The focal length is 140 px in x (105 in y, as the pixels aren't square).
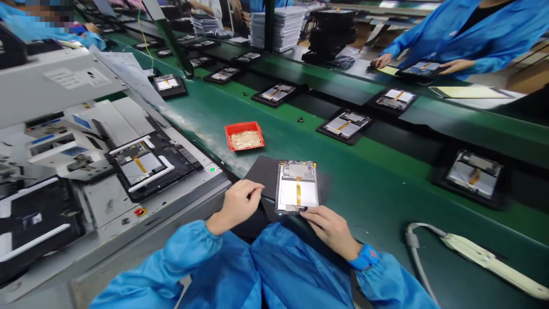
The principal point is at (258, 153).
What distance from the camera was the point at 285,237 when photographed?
493 millimetres

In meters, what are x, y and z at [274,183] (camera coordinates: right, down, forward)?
(0.050, 0.120, 0.413)

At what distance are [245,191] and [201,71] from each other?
3.455 ft

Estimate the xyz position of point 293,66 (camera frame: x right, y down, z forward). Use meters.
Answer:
(0.255, -0.827, 0.974)

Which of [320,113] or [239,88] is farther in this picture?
[239,88]

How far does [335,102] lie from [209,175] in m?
0.736

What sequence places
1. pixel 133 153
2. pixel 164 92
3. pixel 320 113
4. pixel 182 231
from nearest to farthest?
pixel 182 231 → pixel 133 153 → pixel 320 113 → pixel 164 92

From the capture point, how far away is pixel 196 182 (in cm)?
50.5

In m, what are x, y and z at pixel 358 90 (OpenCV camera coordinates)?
(0.683, -0.566, 0.916)

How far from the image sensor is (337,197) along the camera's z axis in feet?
1.283

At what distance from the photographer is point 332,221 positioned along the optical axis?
29.0cm

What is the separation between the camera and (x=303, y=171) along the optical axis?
43.0 centimetres

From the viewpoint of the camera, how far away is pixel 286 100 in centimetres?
67.3

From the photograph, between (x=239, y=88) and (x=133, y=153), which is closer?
(x=133, y=153)

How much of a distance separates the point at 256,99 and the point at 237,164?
461mm

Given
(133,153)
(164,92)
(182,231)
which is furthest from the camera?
(164,92)

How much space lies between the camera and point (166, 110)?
1.813 feet

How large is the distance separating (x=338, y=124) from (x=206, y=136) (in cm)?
55.8

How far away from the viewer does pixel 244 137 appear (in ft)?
1.756

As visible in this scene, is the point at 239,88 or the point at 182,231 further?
the point at 239,88

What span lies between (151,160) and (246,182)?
15.26 inches

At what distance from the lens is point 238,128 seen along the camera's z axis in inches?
20.51

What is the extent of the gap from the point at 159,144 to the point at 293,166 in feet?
1.677
